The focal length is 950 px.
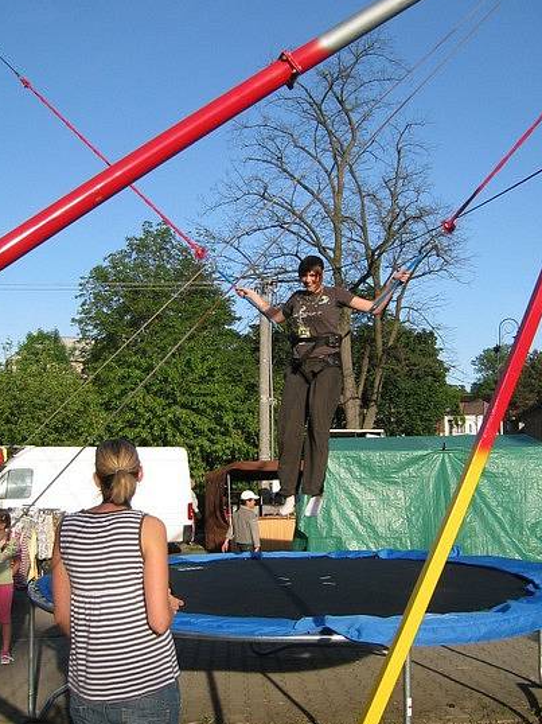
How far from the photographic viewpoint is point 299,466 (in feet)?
18.4

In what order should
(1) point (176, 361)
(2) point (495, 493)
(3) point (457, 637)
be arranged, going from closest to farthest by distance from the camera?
(3) point (457, 637)
(2) point (495, 493)
(1) point (176, 361)

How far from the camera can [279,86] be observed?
3.01 meters

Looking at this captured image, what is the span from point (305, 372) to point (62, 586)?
2.68 metres

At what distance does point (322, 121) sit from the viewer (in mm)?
21330

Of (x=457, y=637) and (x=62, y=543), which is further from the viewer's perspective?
(x=457, y=637)

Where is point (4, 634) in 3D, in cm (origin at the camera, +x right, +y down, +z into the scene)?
(-211, 216, 771)

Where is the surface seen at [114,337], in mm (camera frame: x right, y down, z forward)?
(-4068, -652, 25084)

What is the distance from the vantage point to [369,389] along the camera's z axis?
30.2 m

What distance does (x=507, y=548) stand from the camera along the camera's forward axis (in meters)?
13.9

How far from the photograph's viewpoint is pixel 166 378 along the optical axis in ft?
72.5

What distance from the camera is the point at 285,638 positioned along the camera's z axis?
4.49 m

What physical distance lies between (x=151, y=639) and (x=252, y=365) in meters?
22.7

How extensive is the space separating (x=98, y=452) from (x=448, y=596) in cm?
363

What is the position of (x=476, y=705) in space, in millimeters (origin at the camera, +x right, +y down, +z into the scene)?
(1392, 2324, 6449)

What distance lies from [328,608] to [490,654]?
119 inches

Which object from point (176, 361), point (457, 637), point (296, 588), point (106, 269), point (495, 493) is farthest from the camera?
point (106, 269)

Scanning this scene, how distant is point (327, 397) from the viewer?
545cm

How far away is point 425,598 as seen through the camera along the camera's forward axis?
100 inches

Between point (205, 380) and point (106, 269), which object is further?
point (106, 269)

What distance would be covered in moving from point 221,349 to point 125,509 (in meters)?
21.8

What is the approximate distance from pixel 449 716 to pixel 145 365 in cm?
1528
